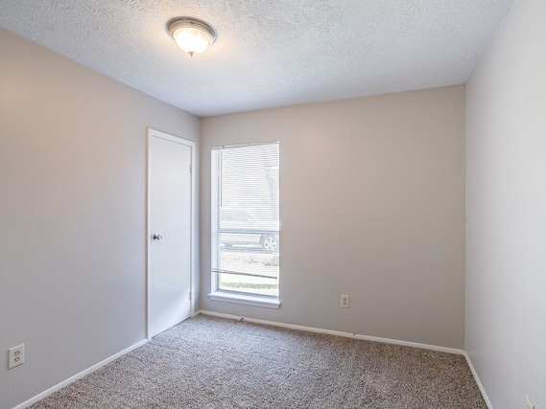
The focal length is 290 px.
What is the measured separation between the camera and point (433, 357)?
2.55 m

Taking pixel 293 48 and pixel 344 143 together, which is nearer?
pixel 293 48

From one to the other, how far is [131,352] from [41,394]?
0.73 metres

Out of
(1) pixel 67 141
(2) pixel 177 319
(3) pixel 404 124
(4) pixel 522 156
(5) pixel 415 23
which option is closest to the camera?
(4) pixel 522 156

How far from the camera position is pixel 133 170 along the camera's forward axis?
2766 millimetres

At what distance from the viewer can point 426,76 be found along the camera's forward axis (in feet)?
8.10

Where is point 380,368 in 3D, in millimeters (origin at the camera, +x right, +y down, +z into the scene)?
(893, 1360, 2408)

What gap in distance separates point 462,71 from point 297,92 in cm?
140

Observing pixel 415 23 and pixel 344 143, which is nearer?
pixel 415 23

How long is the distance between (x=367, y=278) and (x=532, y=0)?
7.65 ft

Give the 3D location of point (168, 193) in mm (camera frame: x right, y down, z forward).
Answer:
(-1134, -126, 3180)

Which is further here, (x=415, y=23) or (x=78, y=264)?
(x=78, y=264)

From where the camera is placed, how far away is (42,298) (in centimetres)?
206

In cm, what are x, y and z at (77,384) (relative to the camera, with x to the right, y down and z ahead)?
(-147, 135, 221)

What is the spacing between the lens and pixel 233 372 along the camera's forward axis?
7.82 feet

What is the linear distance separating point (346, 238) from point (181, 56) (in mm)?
2202

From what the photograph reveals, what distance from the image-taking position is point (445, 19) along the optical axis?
5.70 ft

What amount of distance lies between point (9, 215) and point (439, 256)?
3.34m

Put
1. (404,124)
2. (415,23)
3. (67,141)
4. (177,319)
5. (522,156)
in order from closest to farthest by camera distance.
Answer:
(522,156), (415,23), (67,141), (404,124), (177,319)

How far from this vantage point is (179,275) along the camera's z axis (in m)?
3.37

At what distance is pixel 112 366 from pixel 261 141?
259 centimetres

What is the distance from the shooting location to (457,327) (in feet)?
8.61

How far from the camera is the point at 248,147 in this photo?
350 centimetres
